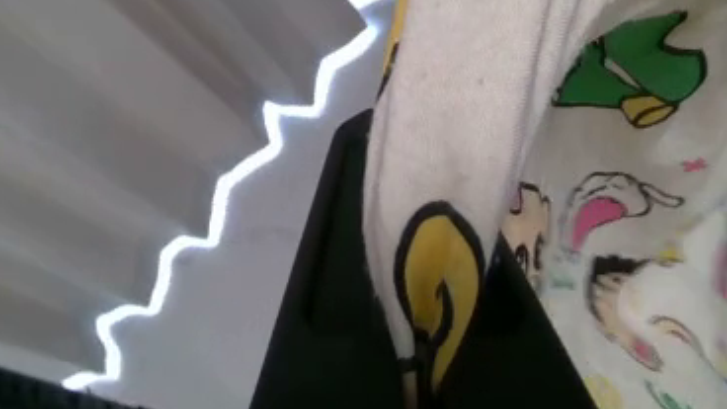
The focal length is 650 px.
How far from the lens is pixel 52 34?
3.223 feet

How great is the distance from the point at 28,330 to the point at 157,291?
268 millimetres

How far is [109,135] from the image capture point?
1.152 metres

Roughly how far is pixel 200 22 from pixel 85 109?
0.878 ft

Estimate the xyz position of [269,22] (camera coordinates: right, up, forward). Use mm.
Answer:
(-196, 377, 1295)

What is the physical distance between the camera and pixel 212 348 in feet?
4.278

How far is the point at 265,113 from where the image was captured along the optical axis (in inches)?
56.31

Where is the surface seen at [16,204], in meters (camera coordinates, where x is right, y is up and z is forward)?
(-0.594, 0.000, 1.068)

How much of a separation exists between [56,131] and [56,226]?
0.185 meters

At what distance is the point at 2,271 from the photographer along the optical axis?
1106 millimetres

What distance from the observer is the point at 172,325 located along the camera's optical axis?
1.350 metres

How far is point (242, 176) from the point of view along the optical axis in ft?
4.725

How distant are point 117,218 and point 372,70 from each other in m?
0.638

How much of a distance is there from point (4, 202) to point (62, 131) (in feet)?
0.493

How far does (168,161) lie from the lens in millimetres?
1292

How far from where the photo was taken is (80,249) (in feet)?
3.957

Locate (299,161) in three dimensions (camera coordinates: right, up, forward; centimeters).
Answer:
(-14.5, 9.8, 141.8)

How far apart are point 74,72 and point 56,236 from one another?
0.311 metres
